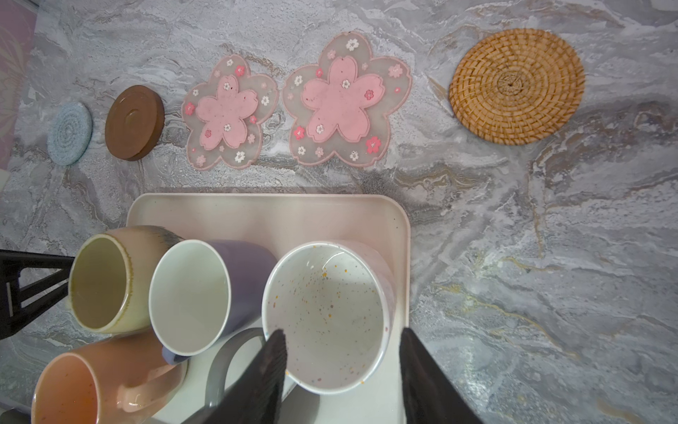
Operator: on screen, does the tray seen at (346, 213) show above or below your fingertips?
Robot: Above
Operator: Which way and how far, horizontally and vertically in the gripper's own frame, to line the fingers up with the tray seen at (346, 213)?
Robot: 1 cm to the right / 3 cm down
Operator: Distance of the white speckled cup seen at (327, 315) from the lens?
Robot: 24 cm
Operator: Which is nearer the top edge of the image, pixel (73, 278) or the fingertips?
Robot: Pixel (73, 278)
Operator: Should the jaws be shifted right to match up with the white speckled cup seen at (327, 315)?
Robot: No
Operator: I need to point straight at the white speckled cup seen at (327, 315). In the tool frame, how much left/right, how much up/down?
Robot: 1 cm to the left / 11 cm down
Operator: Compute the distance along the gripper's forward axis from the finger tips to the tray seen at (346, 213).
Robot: 16 cm
